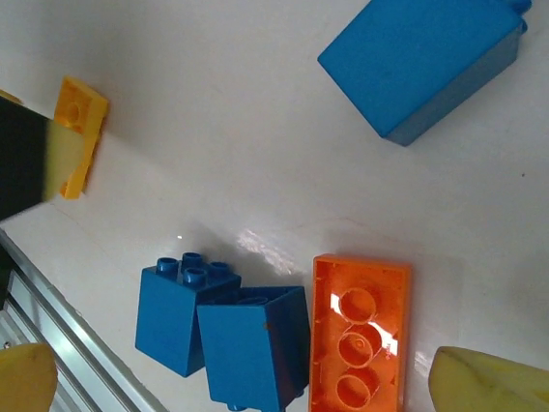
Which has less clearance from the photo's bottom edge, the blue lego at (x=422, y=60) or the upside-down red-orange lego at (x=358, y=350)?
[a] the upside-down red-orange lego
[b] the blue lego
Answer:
[a] the upside-down red-orange lego
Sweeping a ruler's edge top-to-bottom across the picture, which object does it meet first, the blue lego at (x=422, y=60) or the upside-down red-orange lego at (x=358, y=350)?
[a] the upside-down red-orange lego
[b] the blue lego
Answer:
[b] the blue lego
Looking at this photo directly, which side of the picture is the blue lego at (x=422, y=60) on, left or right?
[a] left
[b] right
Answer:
[b] right
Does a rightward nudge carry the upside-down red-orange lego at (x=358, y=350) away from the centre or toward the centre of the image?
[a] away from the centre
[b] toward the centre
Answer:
[a] away from the centre
